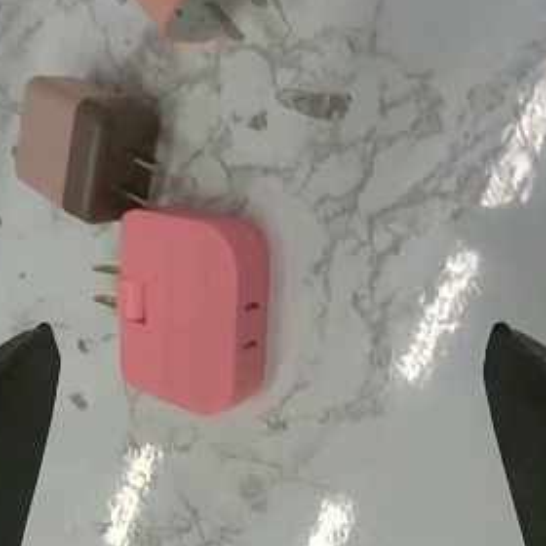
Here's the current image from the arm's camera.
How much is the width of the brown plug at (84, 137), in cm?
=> 5.1 cm
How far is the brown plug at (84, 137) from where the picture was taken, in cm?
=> 24.9 cm
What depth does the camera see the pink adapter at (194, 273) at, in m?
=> 0.242 m
